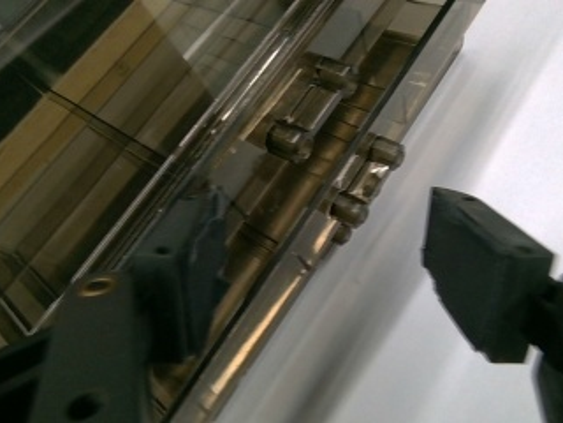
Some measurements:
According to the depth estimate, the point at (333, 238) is 17.1 centimetres from the camera.
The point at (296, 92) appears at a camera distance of 11.4 centimetres.
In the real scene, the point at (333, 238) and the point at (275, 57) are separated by 8.8 centimetres, point to point.
